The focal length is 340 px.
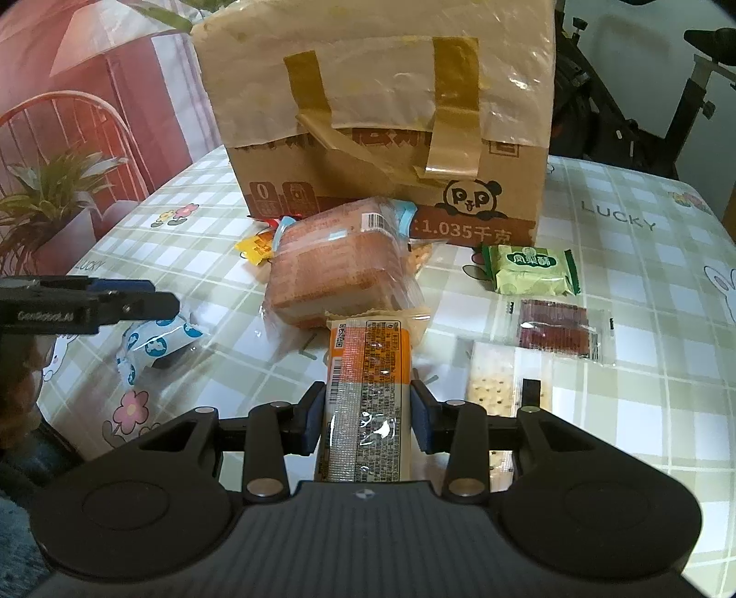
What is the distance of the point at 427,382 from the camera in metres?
0.20

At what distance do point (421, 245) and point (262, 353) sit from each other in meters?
0.15

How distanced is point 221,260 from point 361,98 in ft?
0.68

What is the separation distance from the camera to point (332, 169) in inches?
10.58

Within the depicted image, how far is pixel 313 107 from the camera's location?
228mm

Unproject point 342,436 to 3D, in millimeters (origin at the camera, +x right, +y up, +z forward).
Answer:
(-8, -47, 116)

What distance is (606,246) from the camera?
0.822 ft

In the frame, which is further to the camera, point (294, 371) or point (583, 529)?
point (294, 371)

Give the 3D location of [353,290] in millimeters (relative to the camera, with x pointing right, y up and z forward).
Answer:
(-7, 9, 201)

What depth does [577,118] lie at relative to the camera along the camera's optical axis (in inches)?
36.26

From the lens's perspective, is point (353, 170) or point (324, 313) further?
point (353, 170)

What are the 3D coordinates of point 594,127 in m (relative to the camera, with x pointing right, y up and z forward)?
(0.820, 0.638, 0.908)

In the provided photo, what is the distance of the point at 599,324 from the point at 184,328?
0.29 metres

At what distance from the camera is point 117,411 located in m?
0.21

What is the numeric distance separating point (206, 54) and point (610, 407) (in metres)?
0.40

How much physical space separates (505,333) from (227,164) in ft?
1.76

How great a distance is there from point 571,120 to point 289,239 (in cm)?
124.5

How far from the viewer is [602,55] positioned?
32.89 inches

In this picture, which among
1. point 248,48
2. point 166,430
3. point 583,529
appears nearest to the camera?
point 583,529

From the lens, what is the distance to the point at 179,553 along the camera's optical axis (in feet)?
0.12

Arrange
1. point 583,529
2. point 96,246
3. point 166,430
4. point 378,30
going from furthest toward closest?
point 96,246 → point 378,30 → point 166,430 → point 583,529

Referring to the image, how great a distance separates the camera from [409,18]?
0.505ft

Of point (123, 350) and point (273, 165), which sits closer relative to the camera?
point (123, 350)
